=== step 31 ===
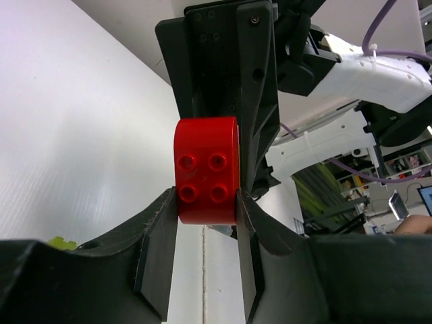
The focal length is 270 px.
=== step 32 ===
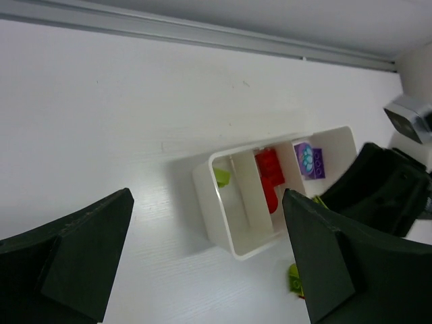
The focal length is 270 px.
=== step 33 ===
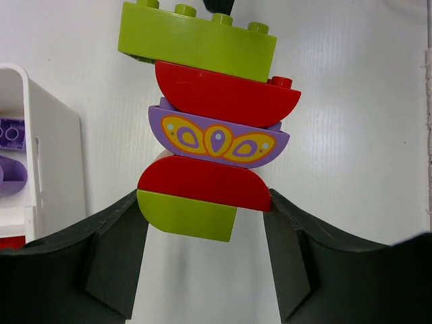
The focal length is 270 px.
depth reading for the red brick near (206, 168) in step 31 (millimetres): 137
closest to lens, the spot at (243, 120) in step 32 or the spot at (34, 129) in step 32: spot at (34, 129) in step 32
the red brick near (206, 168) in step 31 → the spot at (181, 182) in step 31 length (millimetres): 15
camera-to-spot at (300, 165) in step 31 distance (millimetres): 518
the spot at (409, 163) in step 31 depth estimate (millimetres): 4186
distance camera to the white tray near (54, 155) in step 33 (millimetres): 229
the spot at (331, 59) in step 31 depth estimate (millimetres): 290
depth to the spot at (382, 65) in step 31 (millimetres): 329
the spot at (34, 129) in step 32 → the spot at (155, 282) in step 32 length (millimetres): 256
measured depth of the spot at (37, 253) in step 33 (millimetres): 60
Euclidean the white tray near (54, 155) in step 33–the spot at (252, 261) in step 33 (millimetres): 215
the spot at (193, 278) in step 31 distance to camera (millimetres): 475
